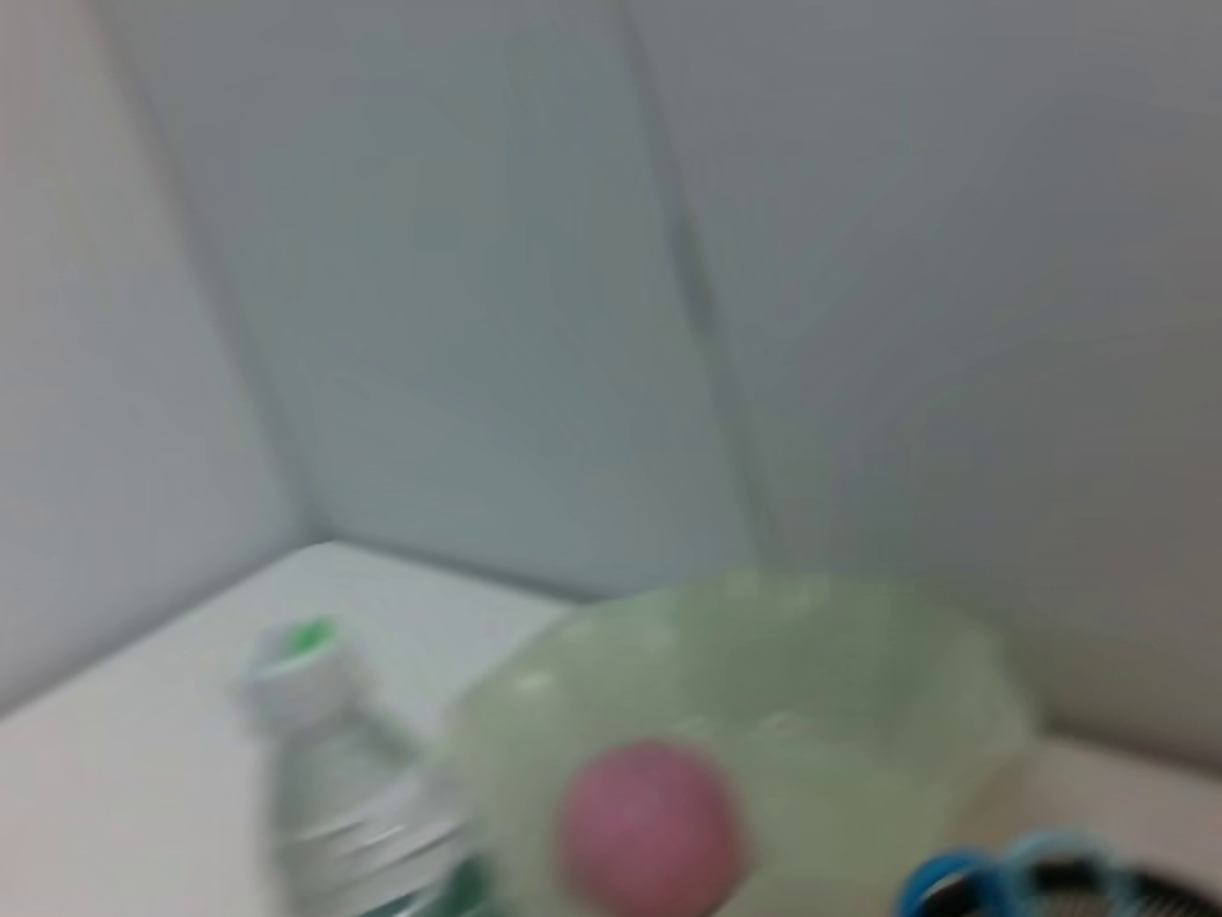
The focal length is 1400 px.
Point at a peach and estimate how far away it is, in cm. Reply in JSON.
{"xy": [651, 832], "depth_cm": 46.3}
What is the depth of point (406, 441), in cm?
79.9
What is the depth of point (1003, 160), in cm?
44.9
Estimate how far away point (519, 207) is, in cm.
62.9
